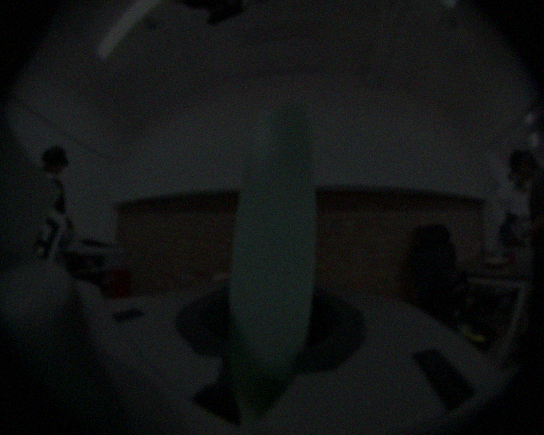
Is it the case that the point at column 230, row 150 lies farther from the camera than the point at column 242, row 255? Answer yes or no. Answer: yes
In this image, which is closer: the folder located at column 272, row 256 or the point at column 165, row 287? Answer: the folder located at column 272, row 256
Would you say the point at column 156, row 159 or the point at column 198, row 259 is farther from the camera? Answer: the point at column 156, row 159
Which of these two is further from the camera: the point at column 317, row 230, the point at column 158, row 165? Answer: the point at column 158, row 165
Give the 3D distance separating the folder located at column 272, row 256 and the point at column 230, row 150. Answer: about 101.9 cm
